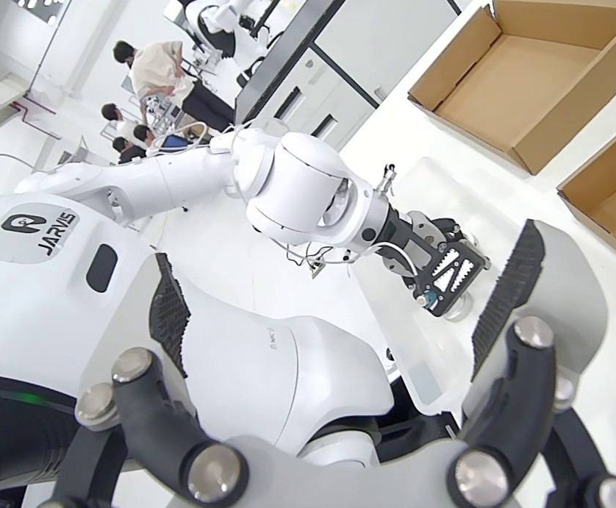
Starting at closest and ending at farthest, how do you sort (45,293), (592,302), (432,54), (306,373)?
(592,302) < (45,293) < (306,373) < (432,54)

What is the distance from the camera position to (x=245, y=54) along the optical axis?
1.961 meters

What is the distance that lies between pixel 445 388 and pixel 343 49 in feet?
2.909

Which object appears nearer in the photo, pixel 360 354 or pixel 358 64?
pixel 360 354

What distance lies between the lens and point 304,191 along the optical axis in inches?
13.64

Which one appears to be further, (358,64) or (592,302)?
(358,64)

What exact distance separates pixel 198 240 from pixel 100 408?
4389 mm

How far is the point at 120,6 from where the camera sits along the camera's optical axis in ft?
16.657

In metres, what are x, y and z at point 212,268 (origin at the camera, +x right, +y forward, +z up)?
(-0.972, 3.643, -0.153)

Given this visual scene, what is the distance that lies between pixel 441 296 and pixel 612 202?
249 millimetres

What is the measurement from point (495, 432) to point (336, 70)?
1.045m

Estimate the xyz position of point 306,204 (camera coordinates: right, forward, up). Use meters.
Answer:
(-0.005, 0.353, 0.048)

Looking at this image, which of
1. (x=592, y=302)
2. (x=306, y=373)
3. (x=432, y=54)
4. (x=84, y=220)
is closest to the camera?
(x=592, y=302)

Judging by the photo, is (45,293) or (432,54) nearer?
(45,293)

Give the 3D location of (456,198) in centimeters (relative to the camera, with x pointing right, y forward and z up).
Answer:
(23.2, 54.5, 8.8)

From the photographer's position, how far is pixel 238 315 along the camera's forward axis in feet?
1.727

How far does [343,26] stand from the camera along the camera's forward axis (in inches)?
35.45

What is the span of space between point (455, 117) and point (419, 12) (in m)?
0.530

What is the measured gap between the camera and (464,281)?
300 millimetres

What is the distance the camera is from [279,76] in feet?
3.162

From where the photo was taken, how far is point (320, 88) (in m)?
0.981

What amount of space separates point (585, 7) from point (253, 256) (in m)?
2.850

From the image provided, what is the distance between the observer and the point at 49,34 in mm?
5222
